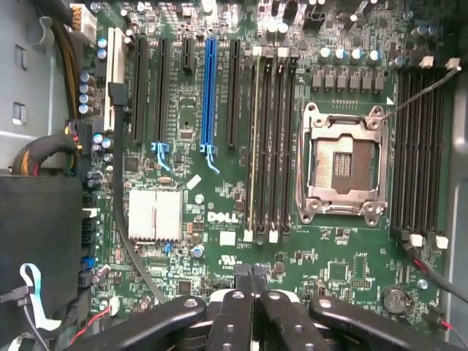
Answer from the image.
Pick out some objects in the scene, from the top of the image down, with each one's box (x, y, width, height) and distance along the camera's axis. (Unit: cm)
- green computer motherboard: [85, 0, 370, 330], 25.0 cm
- cylindrical capacitor: [344, 14, 14, 17], 23.5 cm
- black RAM slot: [131, 34, 17, 110], 24.3 cm
- blue PCIe slot: [200, 38, 19, 136], 24.4 cm
- black RAM slot: [227, 39, 14, 109], 24.4 cm
- black RAM slot: [154, 39, 16, 103], 24.3 cm
- cylindrical capacitor: [318, 47, 13, 17], 23.9 cm
- cylindrical capacitor: [350, 48, 12, 17], 23.7 cm
- cylindrical capacitor: [333, 48, 14, 16], 23.8 cm
- cylindrical capacitor: [366, 50, 13, 16], 23.7 cm
- black expansion slot: [279, 57, 19, 185], 24.6 cm
- cylindrical capacitor: [80, 72, 15, 14], 24.6 cm
- black cable: [109, 83, 56, 220], 23.3 cm
- cylindrical capacitor: [79, 83, 16, 13], 24.7 cm
- cylindrical capacitor: [79, 94, 15, 11], 24.7 cm
- cylindrical capacitor: [78, 105, 16, 11], 24.7 cm
- cylindrical capacitor: [103, 153, 10, 10], 25.3 cm
- cylindrical capacitor: [92, 265, 19, 19], 24.6 cm
- black cable: [23, 305, 27, 46], 15.2 cm

